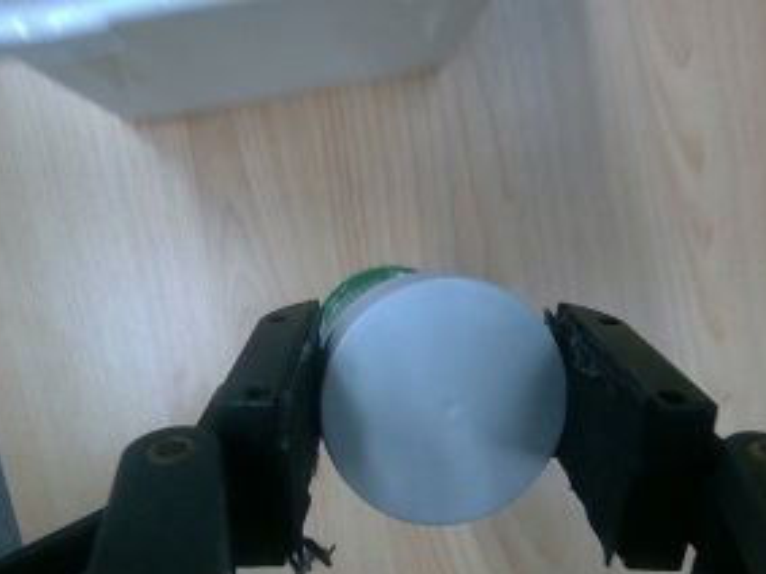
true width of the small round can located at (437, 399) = 1.5 inches
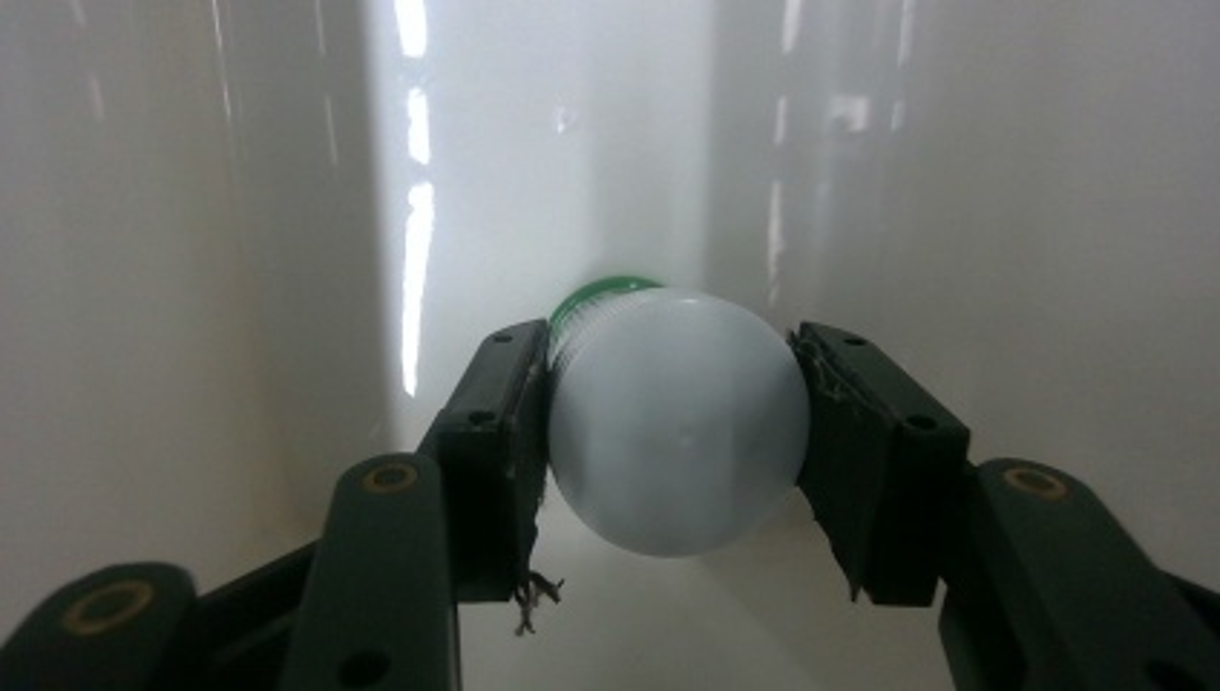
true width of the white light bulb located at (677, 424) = 1.5 inches
